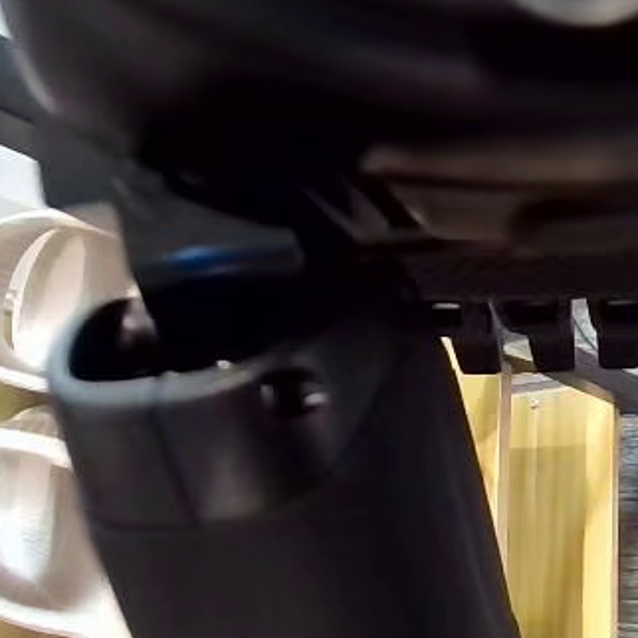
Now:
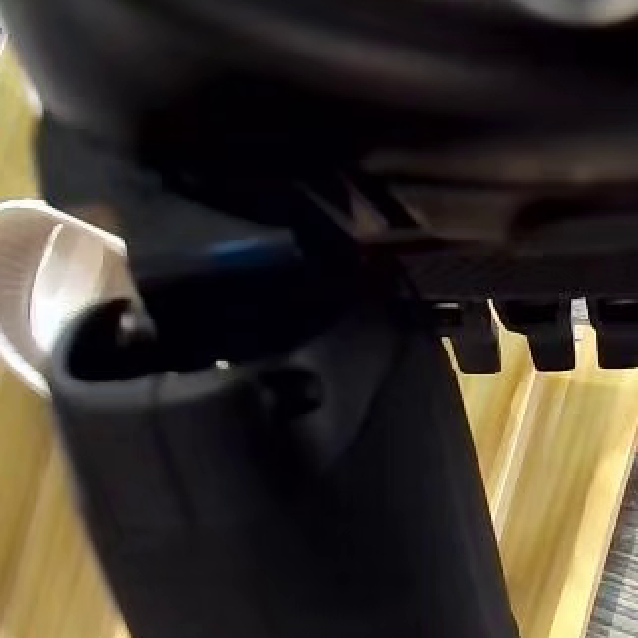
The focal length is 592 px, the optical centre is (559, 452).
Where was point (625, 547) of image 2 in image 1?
[633, 595]
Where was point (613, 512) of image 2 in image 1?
[612, 562]
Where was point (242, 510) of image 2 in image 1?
on the gripper
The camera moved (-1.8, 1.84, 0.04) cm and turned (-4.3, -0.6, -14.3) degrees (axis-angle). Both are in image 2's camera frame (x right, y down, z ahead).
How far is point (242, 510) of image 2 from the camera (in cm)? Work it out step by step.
Match in image 1: it moves with the camera, so can't triangulate
Estimated depth ≈ 4.4 cm
